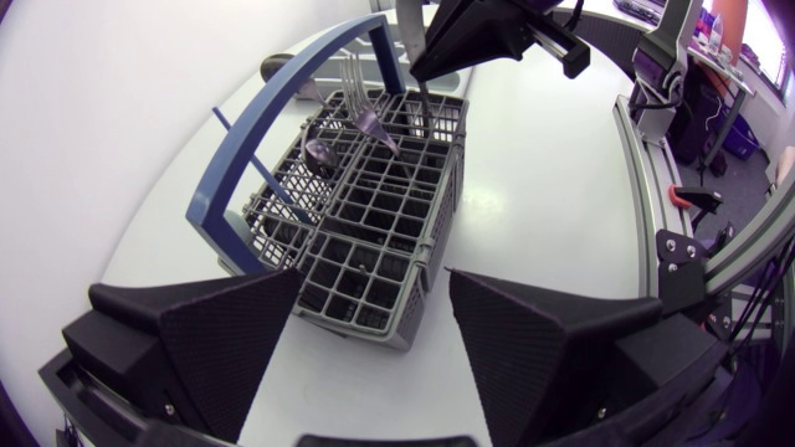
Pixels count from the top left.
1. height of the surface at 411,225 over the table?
11.4 cm.
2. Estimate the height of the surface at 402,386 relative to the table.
0.0 cm.
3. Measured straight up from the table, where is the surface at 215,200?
20.7 cm.
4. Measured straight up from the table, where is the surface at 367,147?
12.0 cm.
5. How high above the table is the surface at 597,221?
0.0 cm.
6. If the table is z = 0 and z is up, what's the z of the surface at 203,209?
20.8 cm.
